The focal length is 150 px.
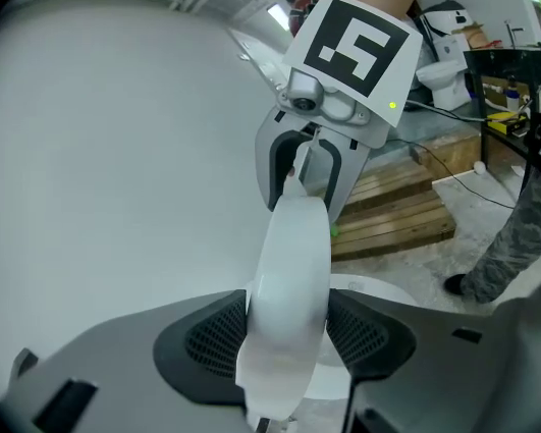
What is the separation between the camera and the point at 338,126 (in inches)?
4.45

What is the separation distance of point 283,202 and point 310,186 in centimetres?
140.2

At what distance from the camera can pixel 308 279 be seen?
9.6cm

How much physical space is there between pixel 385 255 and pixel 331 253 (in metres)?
0.353

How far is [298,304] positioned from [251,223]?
2.530ft

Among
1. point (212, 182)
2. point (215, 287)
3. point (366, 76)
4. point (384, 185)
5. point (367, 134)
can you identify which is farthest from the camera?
point (384, 185)

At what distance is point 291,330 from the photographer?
89 millimetres

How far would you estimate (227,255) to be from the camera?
0.694 m

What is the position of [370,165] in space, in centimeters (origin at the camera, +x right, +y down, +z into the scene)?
(82.8, -43.2, 109.2)

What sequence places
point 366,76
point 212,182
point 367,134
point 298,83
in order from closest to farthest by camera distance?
point 366,76, point 298,83, point 367,134, point 212,182

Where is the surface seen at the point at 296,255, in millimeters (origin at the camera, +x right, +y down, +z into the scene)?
(18, 27, 104)

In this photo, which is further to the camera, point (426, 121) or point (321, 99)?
point (426, 121)

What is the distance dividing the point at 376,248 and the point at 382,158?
0.761 metres

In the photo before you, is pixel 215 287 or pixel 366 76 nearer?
pixel 366 76

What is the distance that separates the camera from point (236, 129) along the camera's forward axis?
3.148ft

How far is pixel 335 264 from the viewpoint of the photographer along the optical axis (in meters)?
0.991

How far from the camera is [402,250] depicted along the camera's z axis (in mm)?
711

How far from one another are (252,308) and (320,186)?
143.7 centimetres

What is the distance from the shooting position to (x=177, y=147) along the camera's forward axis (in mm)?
633

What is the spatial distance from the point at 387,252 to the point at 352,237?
0.250 m

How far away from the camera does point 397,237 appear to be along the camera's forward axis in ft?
2.340

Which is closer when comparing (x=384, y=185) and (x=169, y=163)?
(x=169, y=163)

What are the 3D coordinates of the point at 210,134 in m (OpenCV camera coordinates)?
(-0.344, -0.447, 0.787)
